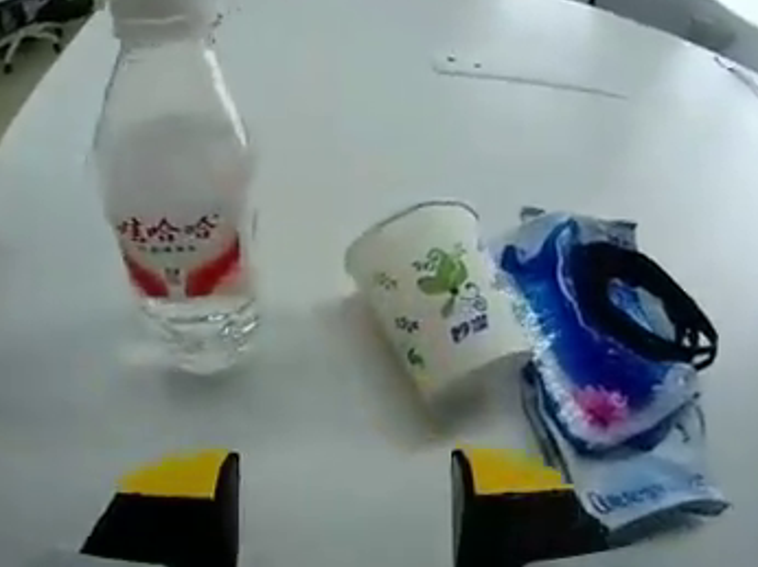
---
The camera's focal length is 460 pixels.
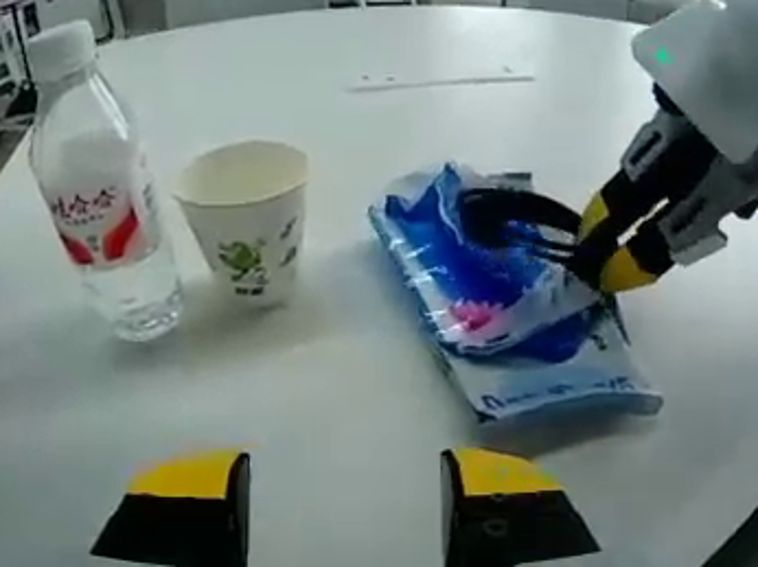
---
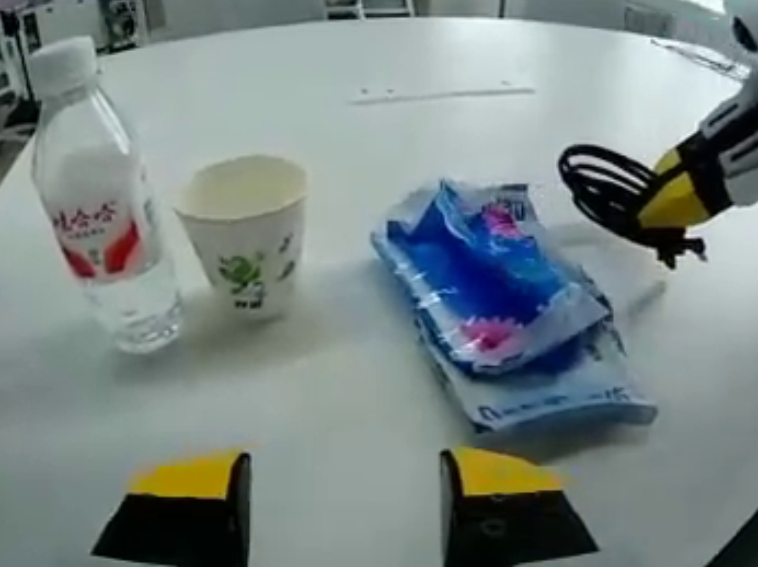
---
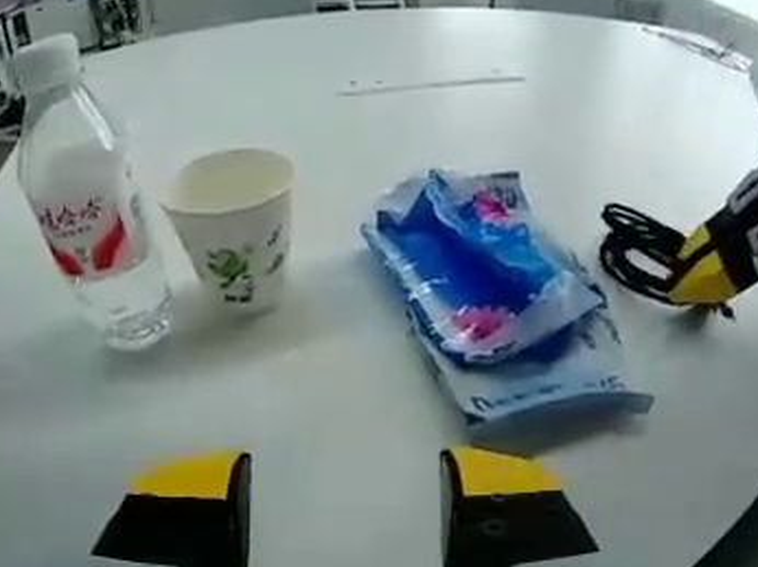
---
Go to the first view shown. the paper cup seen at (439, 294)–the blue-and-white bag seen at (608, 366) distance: 0.108 meters
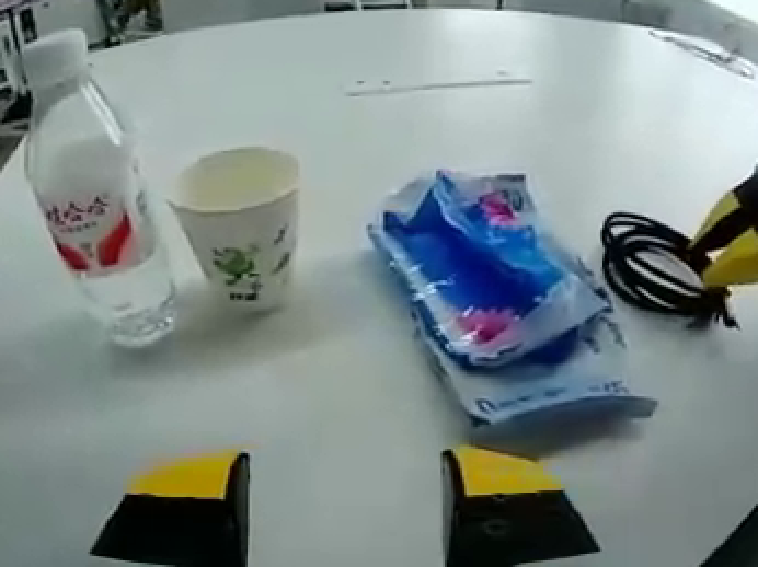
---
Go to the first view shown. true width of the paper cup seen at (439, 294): 0.060 meters
